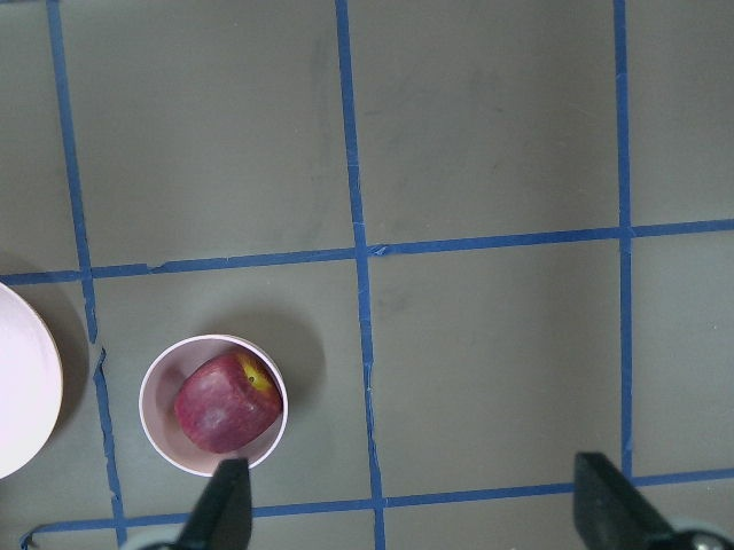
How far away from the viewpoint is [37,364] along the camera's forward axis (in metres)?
0.462

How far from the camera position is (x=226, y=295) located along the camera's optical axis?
465mm

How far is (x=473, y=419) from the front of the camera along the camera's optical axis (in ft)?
1.582

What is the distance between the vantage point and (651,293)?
1.543 feet

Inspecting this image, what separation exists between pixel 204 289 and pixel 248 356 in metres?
0.074

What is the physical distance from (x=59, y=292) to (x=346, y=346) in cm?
25.4

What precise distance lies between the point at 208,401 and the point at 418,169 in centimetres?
25.4

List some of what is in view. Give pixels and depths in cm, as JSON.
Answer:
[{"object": "apple", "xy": [229, 401], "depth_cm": 40.9}]

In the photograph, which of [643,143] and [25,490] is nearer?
[643,143]

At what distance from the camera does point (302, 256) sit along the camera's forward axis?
1.512ft

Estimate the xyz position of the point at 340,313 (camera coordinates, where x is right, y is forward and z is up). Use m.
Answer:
(-0.025, 0.468, -0.032)

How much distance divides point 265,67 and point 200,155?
0.300 feet

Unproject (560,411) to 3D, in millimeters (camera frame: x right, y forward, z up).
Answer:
(174, 483, -123)

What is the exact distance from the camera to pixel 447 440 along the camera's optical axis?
48.5cm

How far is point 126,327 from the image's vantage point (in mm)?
467

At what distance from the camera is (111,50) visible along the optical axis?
437 mm
